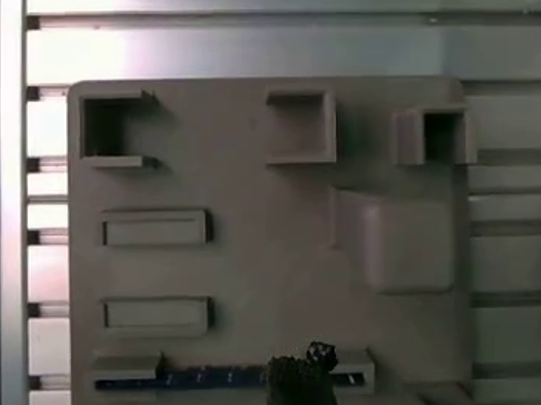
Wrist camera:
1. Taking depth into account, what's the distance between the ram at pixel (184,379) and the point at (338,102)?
16.6 cm
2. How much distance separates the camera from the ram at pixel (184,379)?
32.0 cm
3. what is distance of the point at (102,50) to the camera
33.1 cm
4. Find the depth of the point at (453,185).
33.9 cm
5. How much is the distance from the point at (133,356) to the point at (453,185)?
19.6 cm
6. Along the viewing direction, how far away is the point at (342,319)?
33.9 cm
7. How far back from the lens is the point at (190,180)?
33.1 cm
